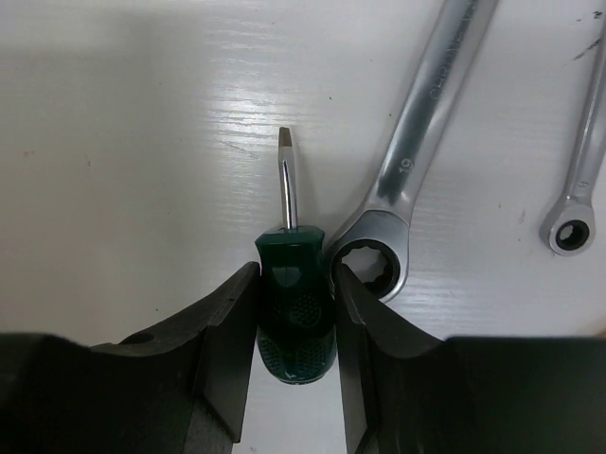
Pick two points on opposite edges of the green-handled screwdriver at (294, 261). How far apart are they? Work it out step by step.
Actual size ≈ 9.2 cm
Edges: (293, 147), (297, 383)
Apparent size = √((297 - 293)² + (383 - 147)²) = 236 px
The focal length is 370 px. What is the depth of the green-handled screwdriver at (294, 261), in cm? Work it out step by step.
Depth = focal length · actual size / apparent size = 370 · 9.2 / 236 = 14.4 cm
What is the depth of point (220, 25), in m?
0.14
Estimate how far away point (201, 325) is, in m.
0.08
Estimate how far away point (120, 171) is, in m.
0.16
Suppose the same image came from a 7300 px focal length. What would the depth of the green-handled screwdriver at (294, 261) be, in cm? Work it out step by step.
Depth = focal length · actual size / apparent size = 7300 · 9.2 / 236 = 284.6 cm
